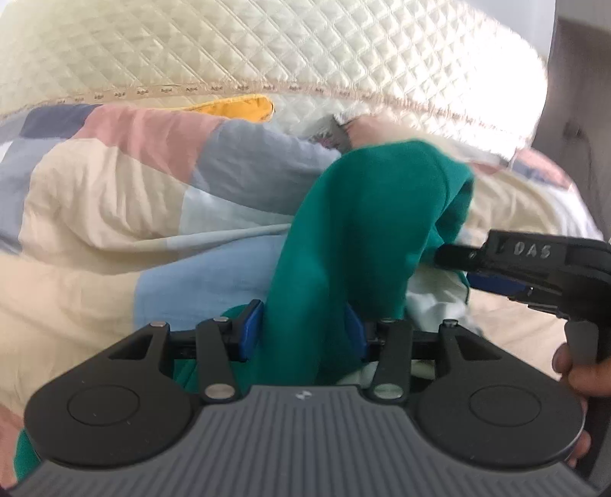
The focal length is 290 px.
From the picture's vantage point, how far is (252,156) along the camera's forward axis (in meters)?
0.232

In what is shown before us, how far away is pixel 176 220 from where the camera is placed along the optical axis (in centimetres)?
23.3

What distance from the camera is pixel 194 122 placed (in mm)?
256

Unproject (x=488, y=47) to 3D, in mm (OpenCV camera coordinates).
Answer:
(499, -519, 506)

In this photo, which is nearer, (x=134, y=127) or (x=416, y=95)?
(x=134, y=127)

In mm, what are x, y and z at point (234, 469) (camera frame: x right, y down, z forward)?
(-12, 39, 38)

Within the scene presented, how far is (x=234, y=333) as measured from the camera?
100 mm

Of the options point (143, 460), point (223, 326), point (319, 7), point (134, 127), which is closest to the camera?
point (143, 460)

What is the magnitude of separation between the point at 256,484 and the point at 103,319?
0.225 m

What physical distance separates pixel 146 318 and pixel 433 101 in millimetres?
720

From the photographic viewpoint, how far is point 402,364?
0.235 ft

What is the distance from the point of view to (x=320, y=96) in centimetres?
55.5

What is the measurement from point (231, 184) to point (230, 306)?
0.099 meters

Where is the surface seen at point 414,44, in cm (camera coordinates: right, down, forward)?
(25.6, -45.1, 50.2)

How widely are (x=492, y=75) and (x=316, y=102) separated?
517mm

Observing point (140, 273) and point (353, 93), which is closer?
point (140, 273)

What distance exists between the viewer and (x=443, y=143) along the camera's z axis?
474mm

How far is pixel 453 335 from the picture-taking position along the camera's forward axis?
8.4 cm

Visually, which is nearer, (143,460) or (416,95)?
(143,460)

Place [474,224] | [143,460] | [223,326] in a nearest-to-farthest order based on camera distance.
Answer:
[143,460]
[223,326]
[474,224]

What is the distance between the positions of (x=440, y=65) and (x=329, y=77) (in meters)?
0.284

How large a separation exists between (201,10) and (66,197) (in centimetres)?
45.7

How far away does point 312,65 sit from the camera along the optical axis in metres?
0.525
